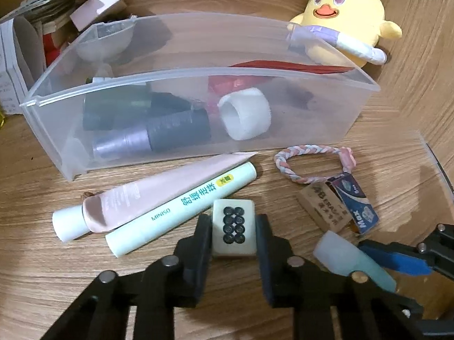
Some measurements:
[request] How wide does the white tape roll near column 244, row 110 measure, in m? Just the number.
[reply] 0.033
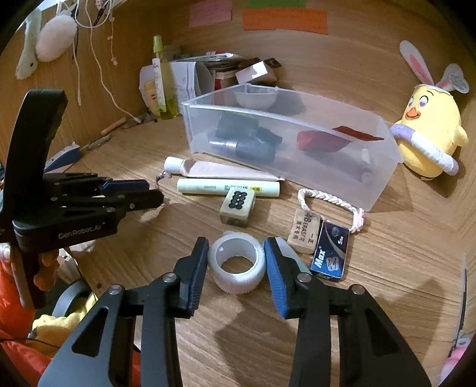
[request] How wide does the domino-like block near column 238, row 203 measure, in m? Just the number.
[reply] 0.026
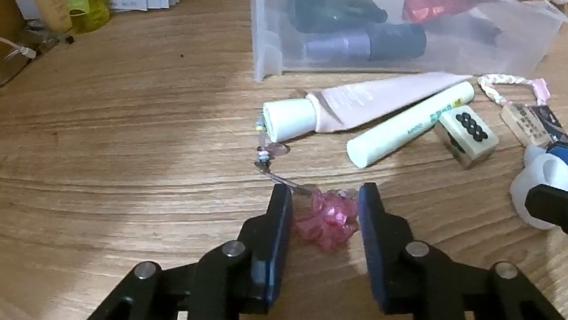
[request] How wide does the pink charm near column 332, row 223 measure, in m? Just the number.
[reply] 0.022
